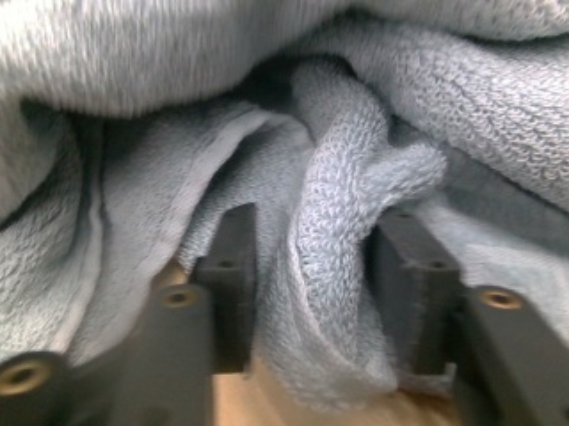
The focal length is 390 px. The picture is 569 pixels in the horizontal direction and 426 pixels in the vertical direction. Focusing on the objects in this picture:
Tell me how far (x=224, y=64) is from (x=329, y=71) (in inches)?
1.57

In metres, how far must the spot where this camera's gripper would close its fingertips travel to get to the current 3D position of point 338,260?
0.02

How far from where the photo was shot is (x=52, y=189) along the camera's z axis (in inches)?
4.75

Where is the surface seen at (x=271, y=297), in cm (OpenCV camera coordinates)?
(-0.3, 2.1, 9.4)

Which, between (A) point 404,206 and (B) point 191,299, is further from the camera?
(A) point 404,206

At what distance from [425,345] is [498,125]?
0.05 m

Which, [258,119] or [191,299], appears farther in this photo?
[258,119]

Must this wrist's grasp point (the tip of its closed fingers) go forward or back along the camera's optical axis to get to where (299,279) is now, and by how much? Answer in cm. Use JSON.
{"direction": "back", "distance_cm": 2.5}

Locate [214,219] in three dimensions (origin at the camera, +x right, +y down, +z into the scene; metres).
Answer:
(-0.022, 0.002, 0.123)

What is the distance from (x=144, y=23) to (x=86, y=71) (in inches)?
0.64

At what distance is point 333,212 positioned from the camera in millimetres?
92

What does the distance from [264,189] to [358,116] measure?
0.04m

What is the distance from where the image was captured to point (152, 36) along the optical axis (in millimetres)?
84

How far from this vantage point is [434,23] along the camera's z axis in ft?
0.32

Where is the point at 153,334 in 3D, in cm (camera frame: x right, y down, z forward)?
(-2.1, 2.0, 6.3)

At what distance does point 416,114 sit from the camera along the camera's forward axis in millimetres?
101

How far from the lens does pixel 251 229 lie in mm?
95

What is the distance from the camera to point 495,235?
101 millimetres

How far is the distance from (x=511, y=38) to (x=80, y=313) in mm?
145

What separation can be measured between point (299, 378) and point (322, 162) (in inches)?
2.03

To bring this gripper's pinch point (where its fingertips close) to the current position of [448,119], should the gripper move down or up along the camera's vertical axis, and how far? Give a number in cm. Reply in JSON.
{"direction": "up", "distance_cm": 3.1}

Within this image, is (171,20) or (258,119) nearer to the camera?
(171,20)

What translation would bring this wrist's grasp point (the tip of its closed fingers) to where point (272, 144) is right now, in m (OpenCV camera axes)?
(-0.011, -0.031, 0.016)

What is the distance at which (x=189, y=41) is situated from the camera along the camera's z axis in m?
0.09

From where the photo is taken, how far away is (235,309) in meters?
0.08
